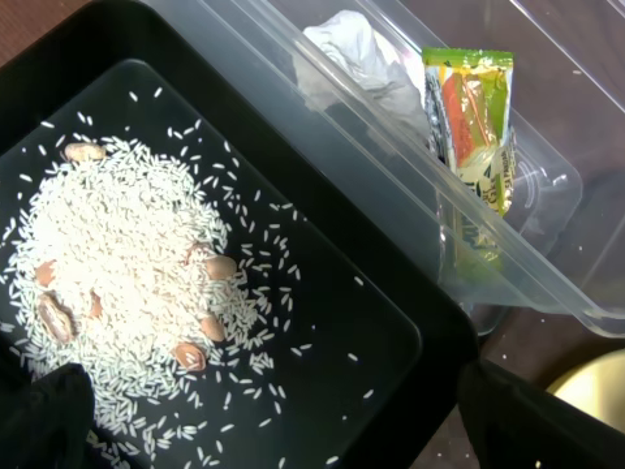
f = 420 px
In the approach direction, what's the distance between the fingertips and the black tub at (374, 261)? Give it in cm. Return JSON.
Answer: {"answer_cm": 13.6}
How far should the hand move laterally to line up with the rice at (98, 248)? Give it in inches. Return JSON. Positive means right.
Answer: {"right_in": -3.6}
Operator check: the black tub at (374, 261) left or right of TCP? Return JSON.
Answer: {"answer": "right"}
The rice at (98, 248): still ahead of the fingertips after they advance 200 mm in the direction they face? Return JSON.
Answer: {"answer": false}
